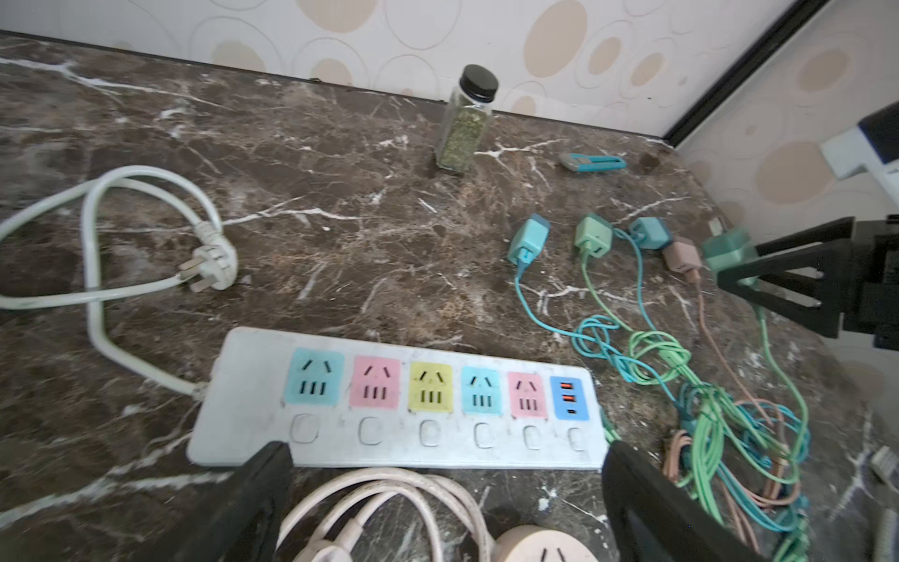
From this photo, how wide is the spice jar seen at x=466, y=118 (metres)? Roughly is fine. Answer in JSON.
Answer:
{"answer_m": 0.05}
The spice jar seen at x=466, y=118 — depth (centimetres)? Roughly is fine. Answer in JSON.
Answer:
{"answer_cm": 35}
